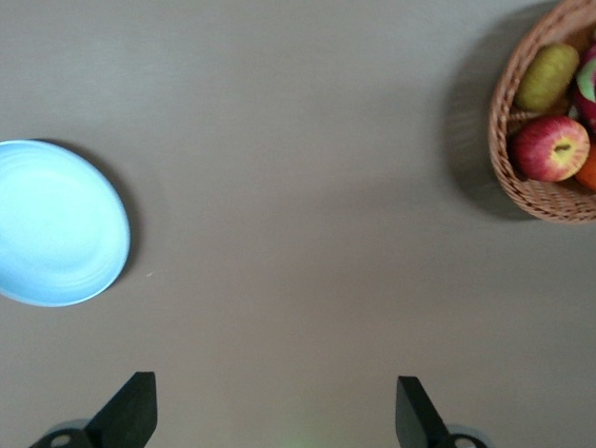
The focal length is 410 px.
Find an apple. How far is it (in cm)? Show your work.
Pixel: (550, 148)
Edges: (550, 116), (550, 181)
Apparent size = 181 - 116 = 65 px
Physical size ≈ 6.8 cm
Depth = focal length × physical size / apparent size = 410 × 6.8 / 65 = 42.9 cm
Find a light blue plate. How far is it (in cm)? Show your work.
Pixel: (47, 232)
Edges: (45, 142), (45, 306)
Apparent size = 306 - 142 = 164 px
Physical size ≈ 19.7 cm
Depth = focal length × physical size / apparent size = 410 × 19.7 / 164 = 49.2 cm
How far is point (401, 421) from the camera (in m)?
0.143
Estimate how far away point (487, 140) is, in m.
0.489
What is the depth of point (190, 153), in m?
0.469
